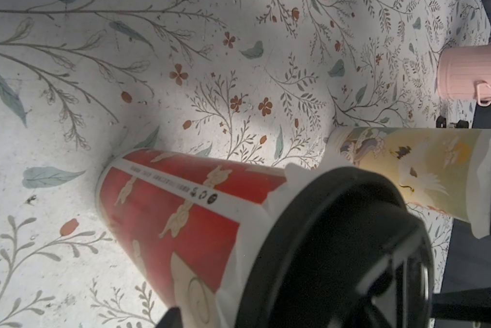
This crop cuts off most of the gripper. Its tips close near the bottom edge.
Which way to the black lid located at x=365, y=254 from the tool tip, left or right?
Answer: right
Please report the up or down distance, in the wrist camera image, between the gripper's pointing line and the black lid located at x=365, y=254. Report lengths in mm.
Answer: up by 22
